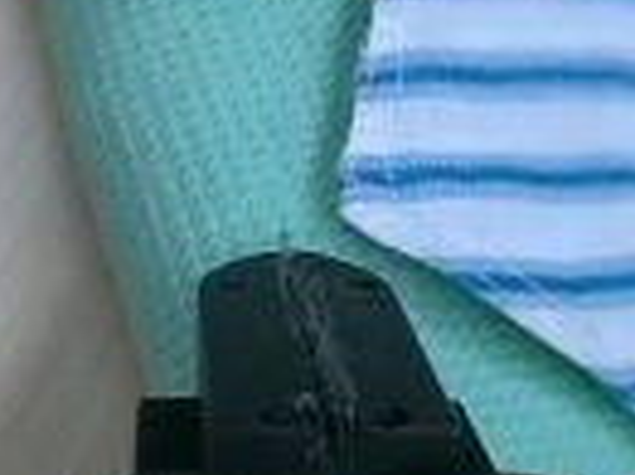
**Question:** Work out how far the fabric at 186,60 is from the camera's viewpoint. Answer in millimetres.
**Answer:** 129 mm

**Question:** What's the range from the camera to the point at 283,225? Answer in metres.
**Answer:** 0.108 m

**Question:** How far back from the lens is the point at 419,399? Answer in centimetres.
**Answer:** 8.0 cm

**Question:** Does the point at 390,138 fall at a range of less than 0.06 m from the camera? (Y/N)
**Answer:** N

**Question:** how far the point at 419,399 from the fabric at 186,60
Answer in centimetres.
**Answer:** 6.4 cm

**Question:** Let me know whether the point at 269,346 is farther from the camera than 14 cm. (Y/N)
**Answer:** N

